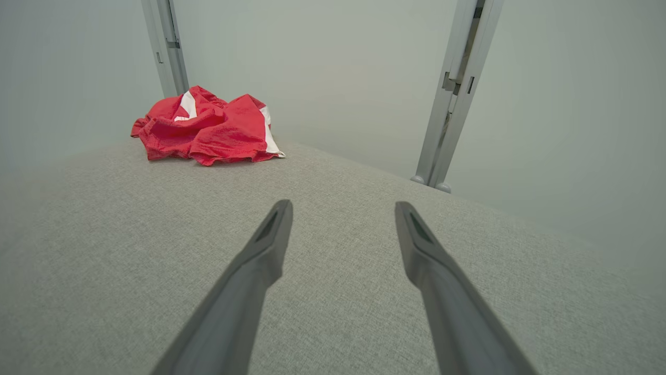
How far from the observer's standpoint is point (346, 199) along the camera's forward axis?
338 mm

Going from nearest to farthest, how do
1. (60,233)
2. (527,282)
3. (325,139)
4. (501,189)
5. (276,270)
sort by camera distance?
(276,270) < (527,282) < (60,233) < (501,189) < (325,139)

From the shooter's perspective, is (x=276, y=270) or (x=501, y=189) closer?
(x=276, y=270)

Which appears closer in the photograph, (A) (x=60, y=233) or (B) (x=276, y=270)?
(B) (x=276, y=270)

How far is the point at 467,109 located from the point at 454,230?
0.39 m

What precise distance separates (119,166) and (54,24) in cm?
61.0

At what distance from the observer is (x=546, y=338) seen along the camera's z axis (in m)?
0.19

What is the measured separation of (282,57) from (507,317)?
807 mm

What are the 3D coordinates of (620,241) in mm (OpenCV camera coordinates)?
(614, 116, 520)

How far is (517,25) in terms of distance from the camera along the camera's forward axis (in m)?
0.47

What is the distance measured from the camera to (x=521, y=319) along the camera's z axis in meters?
0.21

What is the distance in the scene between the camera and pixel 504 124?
55.0 cm

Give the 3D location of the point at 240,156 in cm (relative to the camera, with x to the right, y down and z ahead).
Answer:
(-14.1, -4.7, 39.4)

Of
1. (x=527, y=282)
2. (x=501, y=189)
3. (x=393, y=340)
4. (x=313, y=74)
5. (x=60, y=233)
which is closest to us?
(x=393, y=340)

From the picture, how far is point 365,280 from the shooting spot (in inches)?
9.10

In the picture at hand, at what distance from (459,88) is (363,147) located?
285mm

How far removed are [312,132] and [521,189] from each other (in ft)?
1.92

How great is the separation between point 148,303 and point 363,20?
26.60 inches

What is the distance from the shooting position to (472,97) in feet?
1.84

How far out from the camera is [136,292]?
0.21 m

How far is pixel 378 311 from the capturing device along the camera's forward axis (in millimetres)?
207

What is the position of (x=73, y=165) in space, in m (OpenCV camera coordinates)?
(-0.412, -0.035, 0.394)

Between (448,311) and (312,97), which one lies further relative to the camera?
(312,97)
